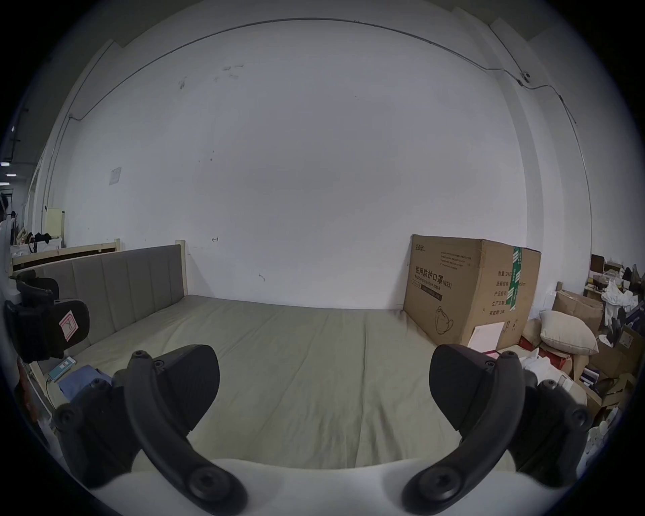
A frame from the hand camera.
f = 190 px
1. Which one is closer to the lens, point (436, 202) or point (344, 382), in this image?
point (344, 382)
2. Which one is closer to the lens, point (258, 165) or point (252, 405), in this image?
point (252, 405)
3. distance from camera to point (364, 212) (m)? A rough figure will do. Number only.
1.11
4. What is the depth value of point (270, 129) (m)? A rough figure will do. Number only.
1.02
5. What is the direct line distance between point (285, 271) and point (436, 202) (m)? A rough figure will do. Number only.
1.09
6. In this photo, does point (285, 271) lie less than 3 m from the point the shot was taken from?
Yes
